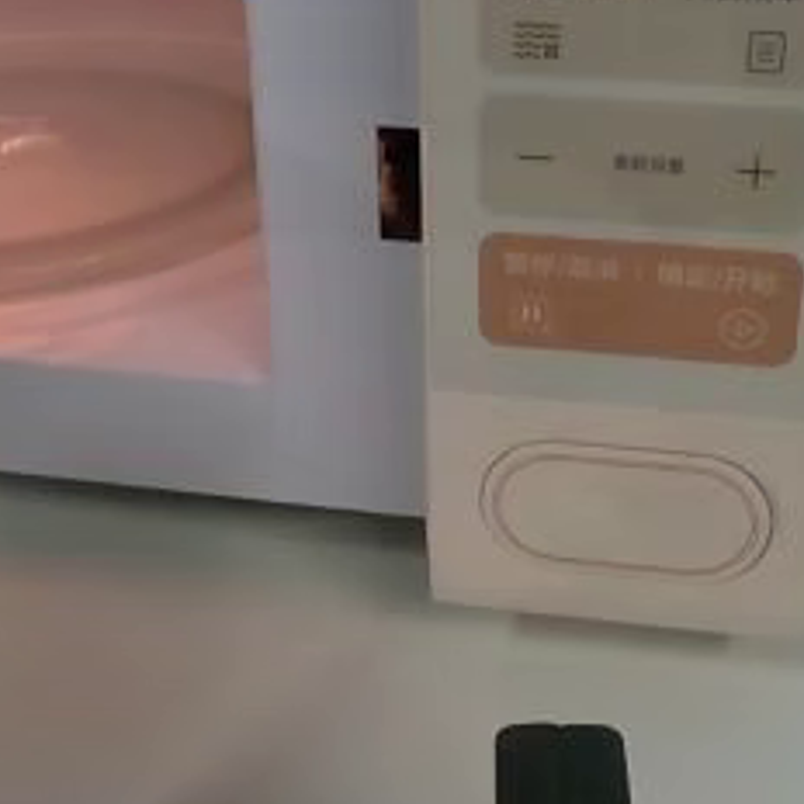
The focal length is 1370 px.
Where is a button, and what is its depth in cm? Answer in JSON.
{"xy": [625, 514], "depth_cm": 27.0}
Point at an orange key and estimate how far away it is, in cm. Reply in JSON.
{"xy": [646, 299], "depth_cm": 24.9}
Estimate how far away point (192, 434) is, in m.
0.310
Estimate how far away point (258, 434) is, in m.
0.305
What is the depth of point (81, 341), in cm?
32.2
